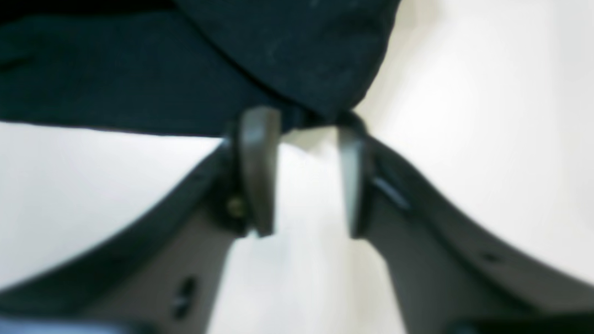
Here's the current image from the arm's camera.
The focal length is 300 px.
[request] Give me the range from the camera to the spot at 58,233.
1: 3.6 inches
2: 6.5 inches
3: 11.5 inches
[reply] 2
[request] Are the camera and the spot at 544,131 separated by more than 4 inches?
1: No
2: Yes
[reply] 2
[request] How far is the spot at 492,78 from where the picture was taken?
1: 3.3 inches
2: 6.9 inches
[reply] 2
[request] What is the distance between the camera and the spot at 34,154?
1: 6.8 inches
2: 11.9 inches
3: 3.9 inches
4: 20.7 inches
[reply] 1
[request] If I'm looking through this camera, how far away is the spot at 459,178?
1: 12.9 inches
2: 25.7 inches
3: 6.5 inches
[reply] 3
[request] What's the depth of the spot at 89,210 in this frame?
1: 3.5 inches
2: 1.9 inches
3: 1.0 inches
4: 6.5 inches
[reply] 4
